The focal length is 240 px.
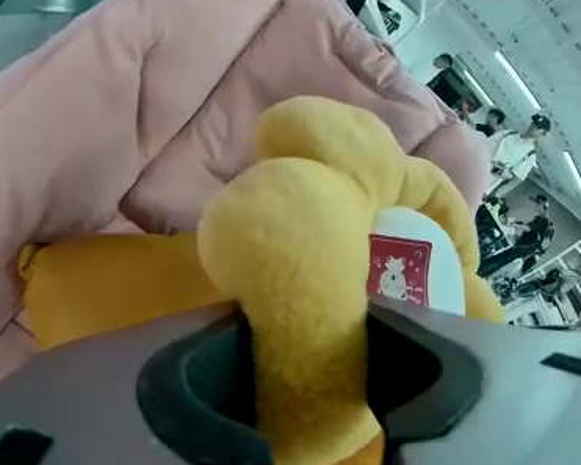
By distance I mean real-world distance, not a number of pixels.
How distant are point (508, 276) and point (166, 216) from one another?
5.247 m

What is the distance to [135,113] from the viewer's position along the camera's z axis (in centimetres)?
24.8

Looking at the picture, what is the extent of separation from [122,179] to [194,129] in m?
0.131

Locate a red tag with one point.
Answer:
(396, 268)

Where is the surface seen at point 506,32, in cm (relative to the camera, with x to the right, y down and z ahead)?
(350.2, -302.6, 199.1)

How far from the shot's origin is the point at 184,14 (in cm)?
20.4

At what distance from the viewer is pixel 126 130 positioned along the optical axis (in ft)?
0.809

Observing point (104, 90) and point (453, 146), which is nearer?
point (104, 90)

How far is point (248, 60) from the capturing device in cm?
31.3

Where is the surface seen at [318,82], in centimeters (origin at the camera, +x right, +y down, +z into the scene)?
(4.3, -23.9, 32.5)

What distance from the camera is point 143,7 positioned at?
0.171 m

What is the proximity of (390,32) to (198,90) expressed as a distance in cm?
214.0

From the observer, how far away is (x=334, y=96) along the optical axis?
335 mm

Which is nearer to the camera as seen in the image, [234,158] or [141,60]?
[141,60]

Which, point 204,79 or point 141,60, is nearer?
point 141,60

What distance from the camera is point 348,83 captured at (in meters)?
0.324

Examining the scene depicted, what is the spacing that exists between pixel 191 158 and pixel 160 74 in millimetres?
136

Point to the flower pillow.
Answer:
[296, 235]

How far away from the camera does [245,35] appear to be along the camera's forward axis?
278mm

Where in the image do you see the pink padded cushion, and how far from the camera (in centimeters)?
[116,91], 20.6 centimeters
